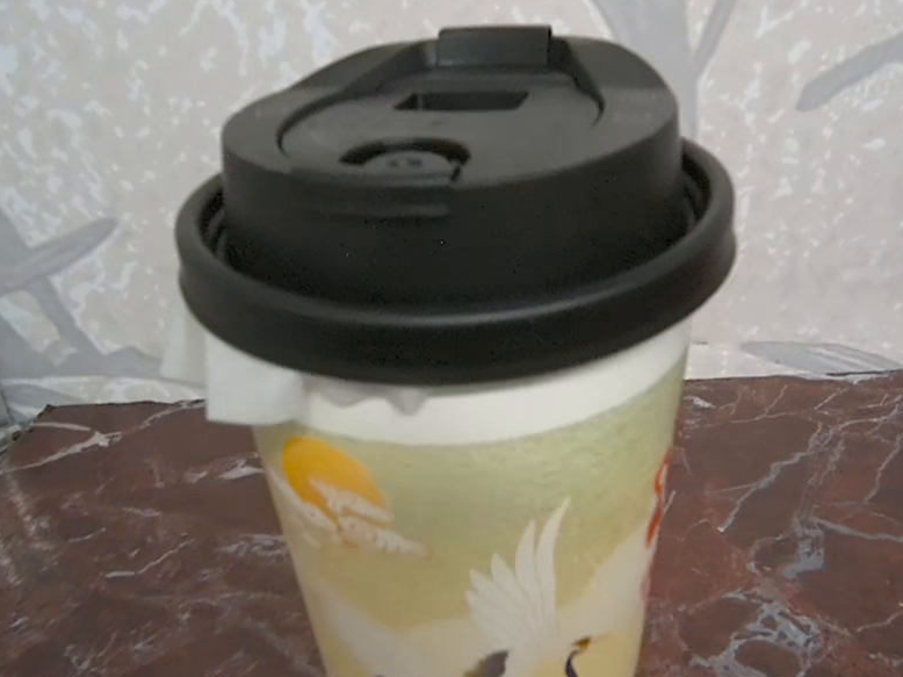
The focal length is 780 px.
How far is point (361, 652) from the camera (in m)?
0.138
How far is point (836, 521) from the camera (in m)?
0.316
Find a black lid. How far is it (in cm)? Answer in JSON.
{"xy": [464, 215], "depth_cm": 9.8}
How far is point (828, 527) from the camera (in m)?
0.313
